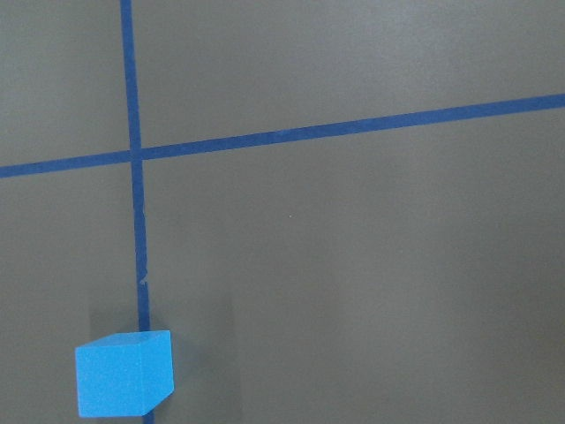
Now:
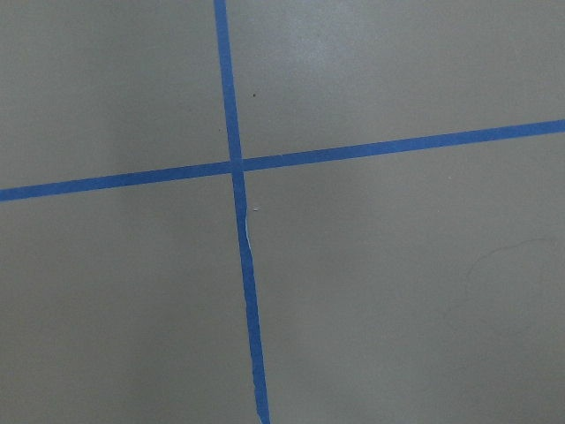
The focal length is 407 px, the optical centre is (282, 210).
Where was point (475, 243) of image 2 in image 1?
out of view
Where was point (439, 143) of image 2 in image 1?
out of view
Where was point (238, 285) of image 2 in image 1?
out of view
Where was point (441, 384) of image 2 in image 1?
out of view
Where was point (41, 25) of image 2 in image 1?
out of view
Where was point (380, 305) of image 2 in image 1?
out of view
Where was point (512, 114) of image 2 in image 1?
out of view
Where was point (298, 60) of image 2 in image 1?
out of view
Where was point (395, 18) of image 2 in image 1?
out of view
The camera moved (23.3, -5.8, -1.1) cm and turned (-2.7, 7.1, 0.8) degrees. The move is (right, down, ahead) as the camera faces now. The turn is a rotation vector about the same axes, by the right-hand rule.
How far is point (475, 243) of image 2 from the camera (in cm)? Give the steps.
Match in image 1: out of view, so can't triangulate
Depth by eye ~ 33.3 cm
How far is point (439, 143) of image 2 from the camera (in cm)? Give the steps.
Match in image 1: out of view, so can't triangulate
Depth by eye ~ 33.6 cm
